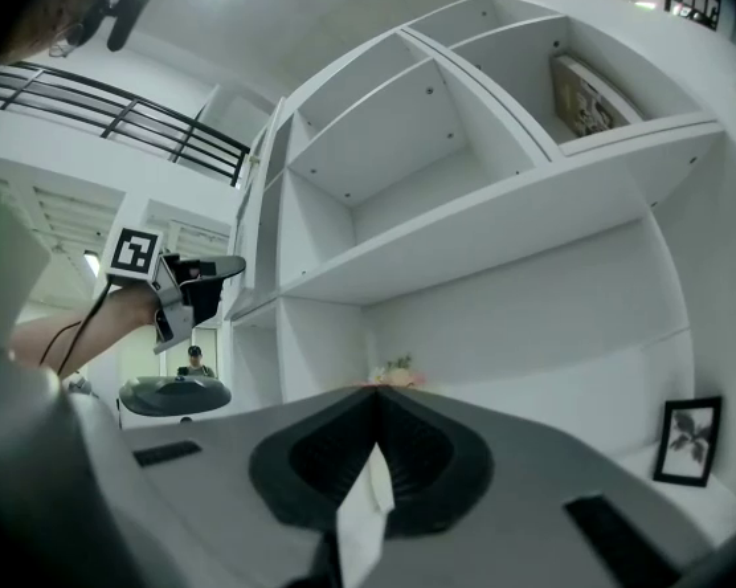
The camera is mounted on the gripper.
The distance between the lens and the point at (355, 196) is 55.3 cm.
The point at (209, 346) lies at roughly 434.9 cm from the camera.
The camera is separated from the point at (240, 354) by 48.0 cm.
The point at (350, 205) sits 58.8 cm from the camera.
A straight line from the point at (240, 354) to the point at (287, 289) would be 31.1 cm long.
